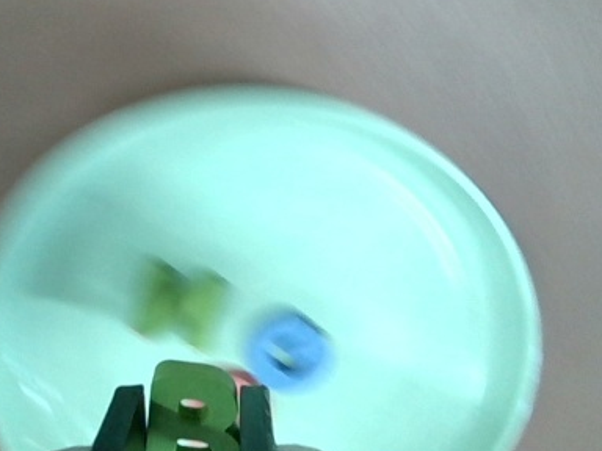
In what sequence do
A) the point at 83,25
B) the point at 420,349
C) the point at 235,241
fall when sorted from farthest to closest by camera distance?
1. the point at 420,349
2. the point at 235,241
3. the point at 83,25

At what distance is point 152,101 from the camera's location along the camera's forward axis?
0.661ft

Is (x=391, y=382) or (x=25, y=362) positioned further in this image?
(x=391, y=382)

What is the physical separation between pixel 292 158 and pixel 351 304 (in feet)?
0.201

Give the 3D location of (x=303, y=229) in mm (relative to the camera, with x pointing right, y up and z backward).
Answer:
(0, -1, -221)

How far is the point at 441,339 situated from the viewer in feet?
0.787

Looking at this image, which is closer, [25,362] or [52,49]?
[52,49]

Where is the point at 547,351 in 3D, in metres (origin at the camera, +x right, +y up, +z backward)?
(0.096, -0.049, -0.252)

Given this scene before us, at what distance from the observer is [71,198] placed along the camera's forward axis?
19.6 cm

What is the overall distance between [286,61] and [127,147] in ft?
0.197

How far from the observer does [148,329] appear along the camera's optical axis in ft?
0.734

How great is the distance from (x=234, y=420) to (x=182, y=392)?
0.57 inches

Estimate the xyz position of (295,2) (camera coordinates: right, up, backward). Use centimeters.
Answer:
(-0.2, 7.3, -19.5)

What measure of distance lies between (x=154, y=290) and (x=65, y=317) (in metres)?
0.037

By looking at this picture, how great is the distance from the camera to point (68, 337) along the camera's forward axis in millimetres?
225

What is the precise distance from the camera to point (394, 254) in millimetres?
227

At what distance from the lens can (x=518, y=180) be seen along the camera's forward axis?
8.88 inches

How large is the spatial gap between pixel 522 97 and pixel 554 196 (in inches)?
1.54

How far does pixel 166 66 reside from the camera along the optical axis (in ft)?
0.649

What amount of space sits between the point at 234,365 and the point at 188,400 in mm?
88

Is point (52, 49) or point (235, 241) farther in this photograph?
point (235, 241)

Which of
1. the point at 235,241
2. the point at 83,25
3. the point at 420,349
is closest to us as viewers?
the point at 83,25

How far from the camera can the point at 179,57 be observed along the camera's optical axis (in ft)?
0.648
